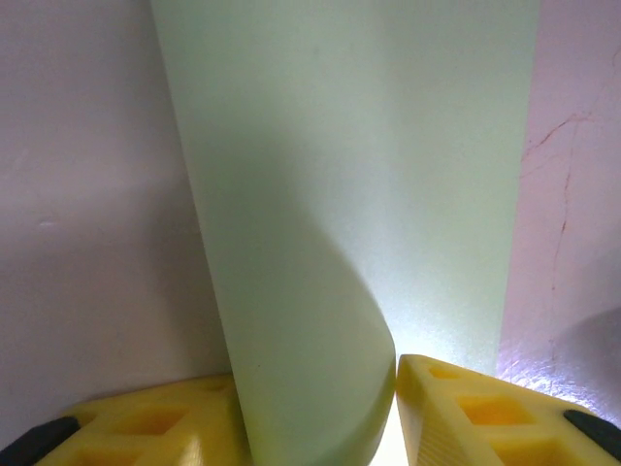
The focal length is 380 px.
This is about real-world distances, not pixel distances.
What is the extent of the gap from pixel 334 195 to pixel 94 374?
2.26 inches

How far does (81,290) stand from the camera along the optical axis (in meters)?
0.066

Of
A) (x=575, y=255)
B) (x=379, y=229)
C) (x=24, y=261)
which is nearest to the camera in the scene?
(x=24, y=261)

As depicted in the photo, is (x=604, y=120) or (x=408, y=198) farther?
(x=604, y=120)

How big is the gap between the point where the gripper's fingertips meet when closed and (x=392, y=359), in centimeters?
1.9

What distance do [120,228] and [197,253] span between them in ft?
0.047

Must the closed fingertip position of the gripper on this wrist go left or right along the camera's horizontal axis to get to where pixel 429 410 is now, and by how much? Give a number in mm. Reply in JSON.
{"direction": "right", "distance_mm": 20}

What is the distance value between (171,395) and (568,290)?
13.7 cm

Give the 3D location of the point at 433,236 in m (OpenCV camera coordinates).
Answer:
(0.031, 0.001, 0.097)

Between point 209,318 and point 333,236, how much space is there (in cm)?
3.1

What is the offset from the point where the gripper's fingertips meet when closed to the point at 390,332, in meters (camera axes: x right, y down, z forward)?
(0.019, -0.009, 0.005)

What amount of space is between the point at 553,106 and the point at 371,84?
6.2 cm

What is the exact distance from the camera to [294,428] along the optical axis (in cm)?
7.8

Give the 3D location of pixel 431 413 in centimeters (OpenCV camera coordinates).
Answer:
(2.2, 3.3, 6.9)

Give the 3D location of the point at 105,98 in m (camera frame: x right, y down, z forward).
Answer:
(-0.032, -0.021, 0.059)

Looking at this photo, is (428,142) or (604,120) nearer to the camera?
(428,142)

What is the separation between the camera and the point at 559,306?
0.454 feet

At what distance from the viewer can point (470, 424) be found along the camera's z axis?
6.0 centimetres

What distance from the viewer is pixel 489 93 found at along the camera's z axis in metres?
0.092

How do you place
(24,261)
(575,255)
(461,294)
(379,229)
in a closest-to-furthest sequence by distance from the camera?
(24,261) → (379,229) → (461,294) → (575,255)

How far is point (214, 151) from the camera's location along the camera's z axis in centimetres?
6.3

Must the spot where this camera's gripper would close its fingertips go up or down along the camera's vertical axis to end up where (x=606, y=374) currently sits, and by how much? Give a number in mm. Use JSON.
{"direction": "down", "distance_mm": 31}

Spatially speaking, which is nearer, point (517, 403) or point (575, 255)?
point (517, 403)

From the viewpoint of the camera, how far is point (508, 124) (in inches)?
3.88

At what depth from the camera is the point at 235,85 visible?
0.061m

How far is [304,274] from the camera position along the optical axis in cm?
7.4
